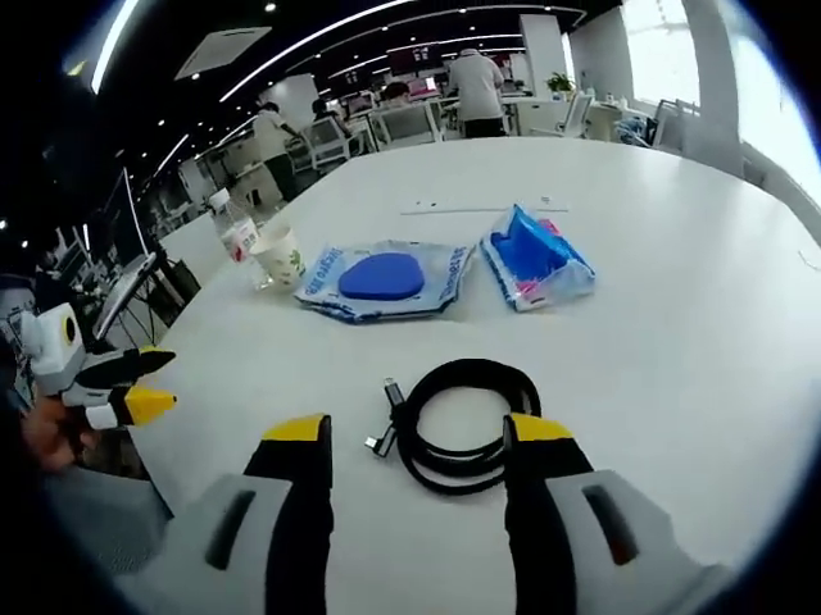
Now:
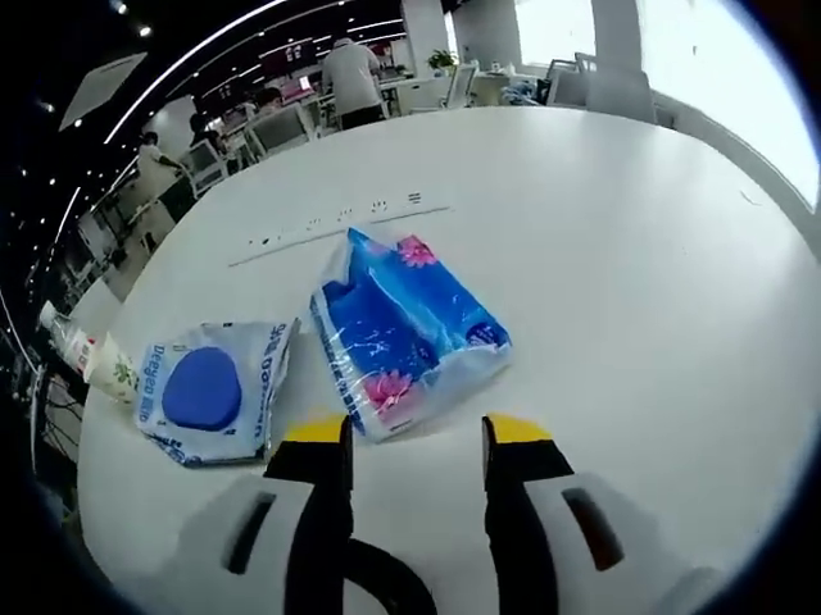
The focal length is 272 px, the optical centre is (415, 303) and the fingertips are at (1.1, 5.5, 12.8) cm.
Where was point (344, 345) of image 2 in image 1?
[504, 262]
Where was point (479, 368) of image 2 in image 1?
[580, 282]
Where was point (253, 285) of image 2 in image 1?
[427, 227]
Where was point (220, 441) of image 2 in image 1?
[401, 304]
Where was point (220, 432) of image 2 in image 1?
[400, 300]
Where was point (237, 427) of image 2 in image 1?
[421, 296]
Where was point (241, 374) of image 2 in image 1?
[425, 270]
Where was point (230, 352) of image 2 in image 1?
[416, 257]
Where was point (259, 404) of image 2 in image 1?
[446, 282]
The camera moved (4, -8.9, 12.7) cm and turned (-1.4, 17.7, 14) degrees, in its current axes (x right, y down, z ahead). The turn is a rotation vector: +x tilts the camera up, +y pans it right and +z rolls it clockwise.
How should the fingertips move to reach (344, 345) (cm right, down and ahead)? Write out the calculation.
In image 1: (504, 262)
Lens distortion: small
With the camera's turn undone = (504, 262) rotated by (1.4, -17.7, -14) degrees = (405, 248)
Disparity in y = 248 − 345 = -97 px
Pixels from centre = 248 − 303 = -55 px
Depth = (focal length × move down − pixels from centre × move ahead) / disparity = (272 × (-8.9) − (-55) × 12.7) / (-97) = (-2420.8 − (-698.5)) / (-97) = -1722.3 / (-97) = 17.8 cm
Right of the camera ≈ -4.8 cm
Down from the camera ≈ 2.8 cm
From the fingertips = (right, down, depth) − fingertips = (-4.8, 2.8, 17.8) − (1.1, 5.5, 12.8) = (-5.9, -2.7, 5.0) cm
Between the fingers? no
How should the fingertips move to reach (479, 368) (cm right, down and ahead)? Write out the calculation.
In image 1: (580, 282)
Lens distortion: too large to triangulate
Depth by eye ≈ 13.5 cm
Right of the camera ≈ 3.3 cm
Down from the camera ≈ 3.4 cm
From the fingertips = (right, down, depth) − fingertips = (3.3, 3.4, 13.5) − (1.1, 5.5, 12.8) = (2.2, -2.1, 0.7) cm
Between the fingers? no
